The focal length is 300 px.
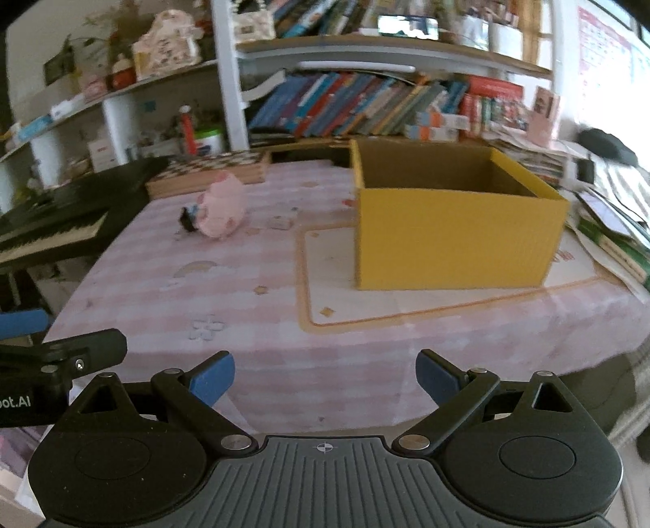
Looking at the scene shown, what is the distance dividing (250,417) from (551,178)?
82.0 centimetres

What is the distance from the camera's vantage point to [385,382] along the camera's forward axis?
0.307 m

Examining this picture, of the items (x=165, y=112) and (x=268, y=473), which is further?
(x=165, y=112)

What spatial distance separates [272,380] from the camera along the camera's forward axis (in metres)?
0.296

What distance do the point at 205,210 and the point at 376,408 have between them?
1.162 ft

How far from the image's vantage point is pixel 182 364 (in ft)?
0.906

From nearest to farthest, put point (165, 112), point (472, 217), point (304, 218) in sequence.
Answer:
point (472, 217)
point (304, 218)
point (165, 112)

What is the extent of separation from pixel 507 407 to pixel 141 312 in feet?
1.211

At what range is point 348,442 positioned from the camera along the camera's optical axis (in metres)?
0.053

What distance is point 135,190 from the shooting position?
22.74 inches

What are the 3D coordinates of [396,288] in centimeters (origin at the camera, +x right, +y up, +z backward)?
(7.6, -0.9, -32.4)

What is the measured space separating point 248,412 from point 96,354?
0.856 feet

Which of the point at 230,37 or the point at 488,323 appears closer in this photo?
the point at 488,323

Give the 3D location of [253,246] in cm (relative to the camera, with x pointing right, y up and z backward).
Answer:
(-10.2, 4.8, -41.5)

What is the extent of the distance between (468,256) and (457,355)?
10.5 cm

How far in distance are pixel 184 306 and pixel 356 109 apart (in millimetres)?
693

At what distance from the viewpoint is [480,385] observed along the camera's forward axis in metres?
0.077

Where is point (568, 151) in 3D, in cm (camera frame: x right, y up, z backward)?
(62.8, 33.6, -54.7)

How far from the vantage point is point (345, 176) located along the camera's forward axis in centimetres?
62.2

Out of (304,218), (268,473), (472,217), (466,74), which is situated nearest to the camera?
(268,473)

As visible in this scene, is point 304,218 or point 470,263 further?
point 304,218

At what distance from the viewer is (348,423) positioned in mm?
357

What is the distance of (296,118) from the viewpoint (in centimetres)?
74.0
